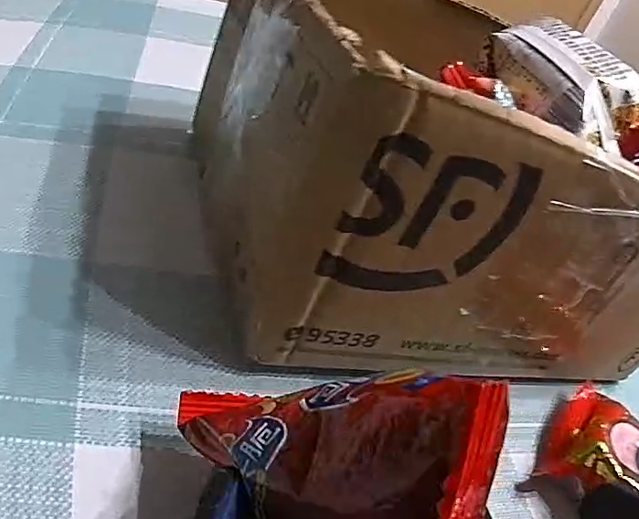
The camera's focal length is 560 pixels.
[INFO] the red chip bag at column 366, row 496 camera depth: 87 millimetres
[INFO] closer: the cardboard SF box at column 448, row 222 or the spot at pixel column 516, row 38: the cardboard SF box at column 448, row 222
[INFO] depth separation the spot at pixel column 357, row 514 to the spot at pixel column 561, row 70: 99 millimetres
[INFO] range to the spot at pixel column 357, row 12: 212 millimetres
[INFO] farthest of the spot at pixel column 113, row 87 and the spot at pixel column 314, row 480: the spot at pixel column 113, row 87
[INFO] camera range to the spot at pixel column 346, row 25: 215 millimetres
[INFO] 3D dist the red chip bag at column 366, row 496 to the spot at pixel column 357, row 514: 4 millimetres
